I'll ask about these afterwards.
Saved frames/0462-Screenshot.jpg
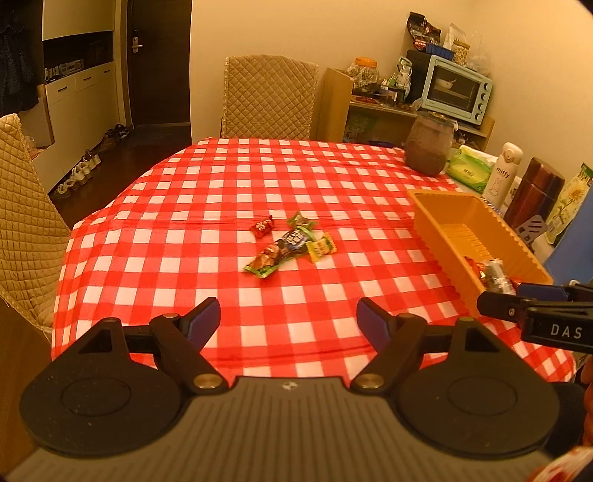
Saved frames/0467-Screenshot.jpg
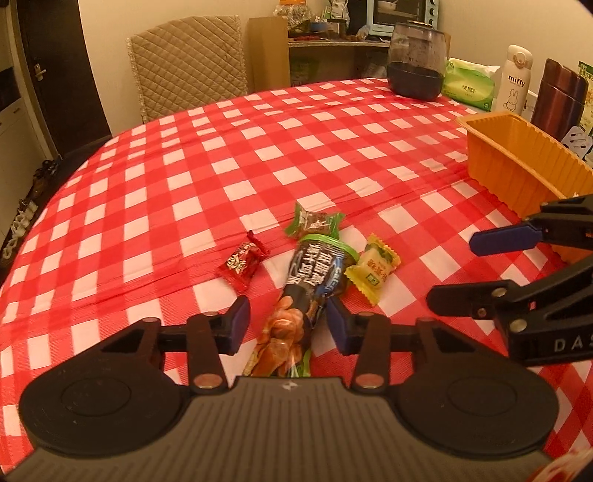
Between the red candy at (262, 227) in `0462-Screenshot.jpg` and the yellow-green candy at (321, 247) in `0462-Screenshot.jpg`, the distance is 9.4cm.
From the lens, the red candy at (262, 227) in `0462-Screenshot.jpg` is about 41.4cm away.
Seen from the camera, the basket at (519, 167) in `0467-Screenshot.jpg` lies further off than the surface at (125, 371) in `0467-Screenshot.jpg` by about 13.4cm.
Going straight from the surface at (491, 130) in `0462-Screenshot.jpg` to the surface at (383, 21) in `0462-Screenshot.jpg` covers 83.8cm.
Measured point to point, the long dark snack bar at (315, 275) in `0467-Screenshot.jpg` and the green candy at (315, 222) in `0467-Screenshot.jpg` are 5.3cm apart.
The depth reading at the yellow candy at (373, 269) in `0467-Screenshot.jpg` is 17.8cm.
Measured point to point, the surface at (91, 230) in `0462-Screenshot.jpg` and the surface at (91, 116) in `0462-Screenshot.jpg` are 238.5cm apart.
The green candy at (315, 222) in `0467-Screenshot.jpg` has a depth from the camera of 21.1cm.
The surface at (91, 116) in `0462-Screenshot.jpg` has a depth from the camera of 190.4cm.
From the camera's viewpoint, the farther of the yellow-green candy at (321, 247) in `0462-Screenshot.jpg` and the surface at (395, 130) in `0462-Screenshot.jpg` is the surface at (395, 130) in `0462-Screenshot.jpg`.
